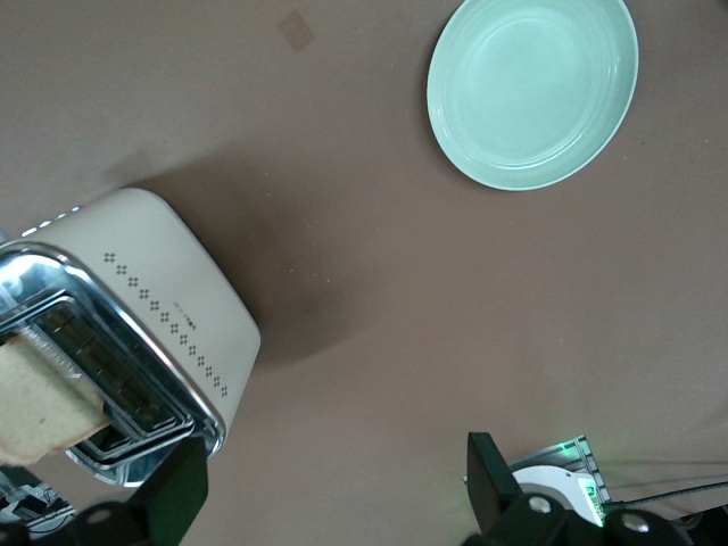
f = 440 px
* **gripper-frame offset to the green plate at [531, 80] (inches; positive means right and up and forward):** 6.8, 9.2, 11.5
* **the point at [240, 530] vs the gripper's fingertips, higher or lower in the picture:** lower
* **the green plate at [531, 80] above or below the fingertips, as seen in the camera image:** above
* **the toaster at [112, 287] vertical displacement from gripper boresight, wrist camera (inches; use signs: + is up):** 1.5
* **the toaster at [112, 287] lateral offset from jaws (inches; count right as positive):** -7.6
